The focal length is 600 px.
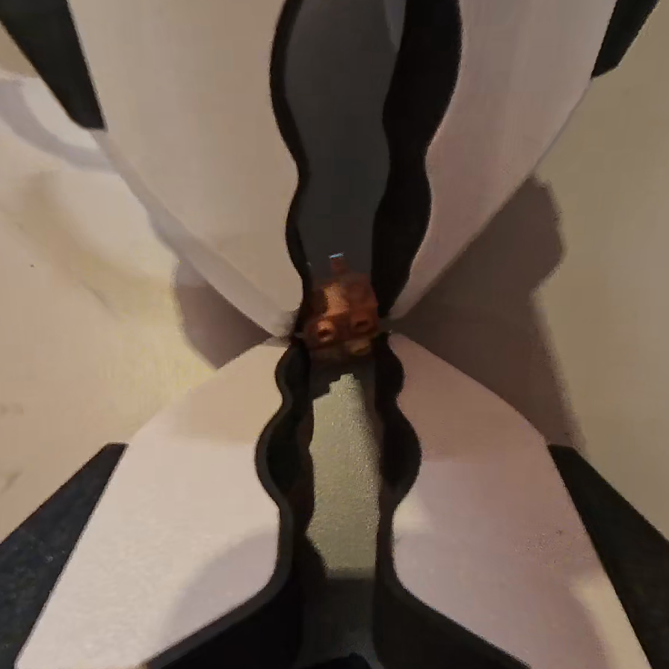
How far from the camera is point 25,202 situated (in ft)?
0.501

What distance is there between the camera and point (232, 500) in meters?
0.081

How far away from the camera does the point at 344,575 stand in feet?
0.440

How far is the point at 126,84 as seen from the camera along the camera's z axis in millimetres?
74

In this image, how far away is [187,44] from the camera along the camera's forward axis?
72mm

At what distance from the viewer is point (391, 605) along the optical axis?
0.223 ft

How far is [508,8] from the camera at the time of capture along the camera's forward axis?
79mm
